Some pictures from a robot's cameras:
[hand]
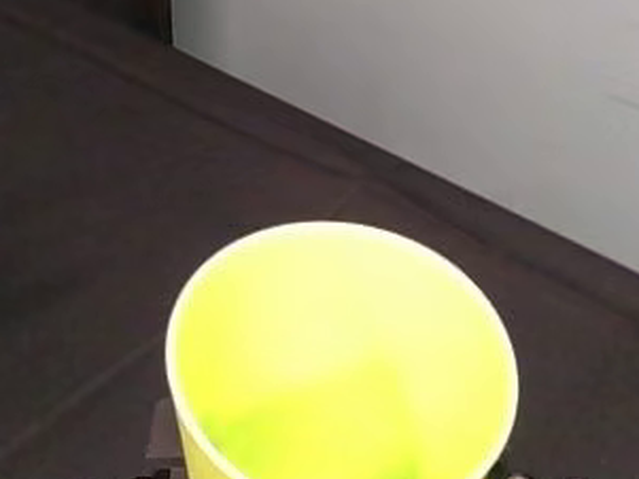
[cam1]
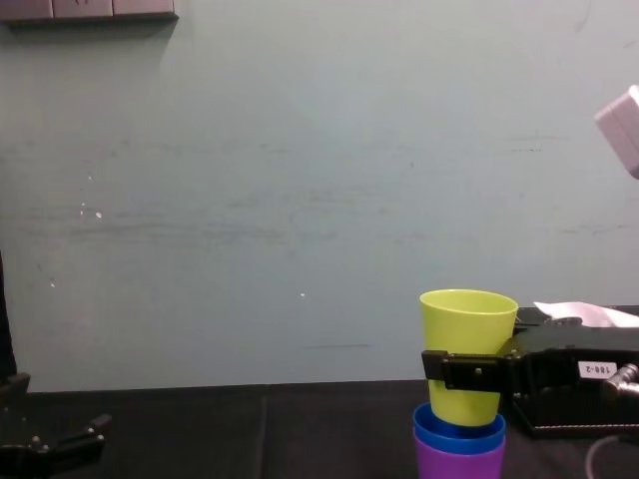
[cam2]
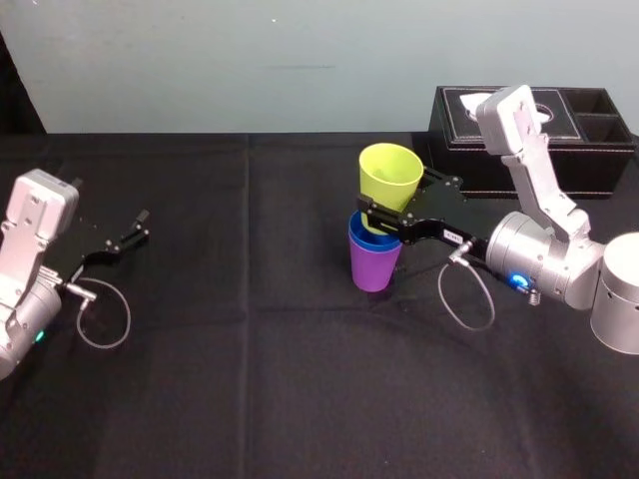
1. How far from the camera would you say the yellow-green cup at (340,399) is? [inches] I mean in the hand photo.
7.1 inches
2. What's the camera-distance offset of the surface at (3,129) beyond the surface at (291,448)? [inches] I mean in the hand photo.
12.7 inches
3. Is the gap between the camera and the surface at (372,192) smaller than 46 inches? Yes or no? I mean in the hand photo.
Yes
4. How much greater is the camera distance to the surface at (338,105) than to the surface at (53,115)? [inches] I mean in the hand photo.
14.6 inches
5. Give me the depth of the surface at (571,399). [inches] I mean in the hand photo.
14.8 inches
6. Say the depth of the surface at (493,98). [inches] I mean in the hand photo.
30.0 inches
